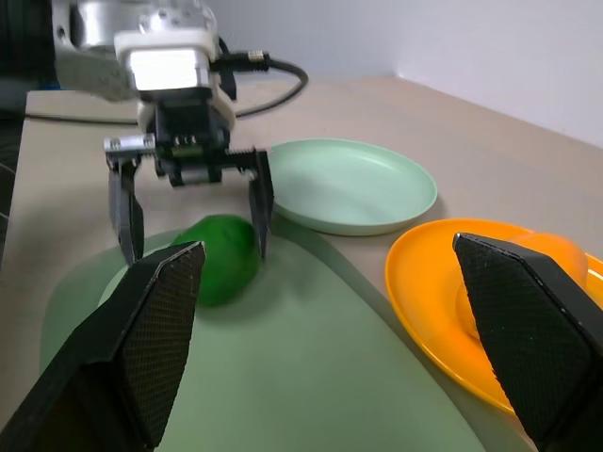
**Which is at less depth: the spot at pixel 141,235 or the spot at pixel 398,75?**
the spot at pixel 141,235

**For this image, determine the depth of the spot at pixel 394,184.**
16.0 inches

**Checking: how far is the spot at pixel 470,397 from my camera right now?**
8.0 inches

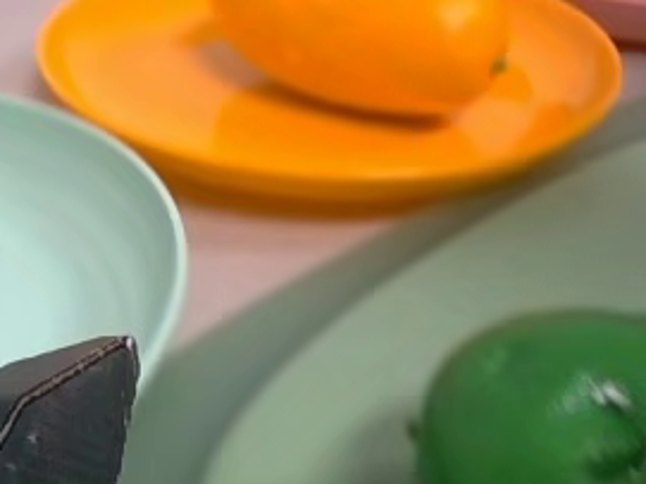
**Which is at less depth: the spot at pixel 125,141 or the spot at pixel 151,242?**
the spot at pixel 151,242

**For this image, determine the depth of the spot at pixel 542,392.**
4.9 inches

**Checking: how far is the spot at pixel 122,36 from my camera right now?**
13.5 inches

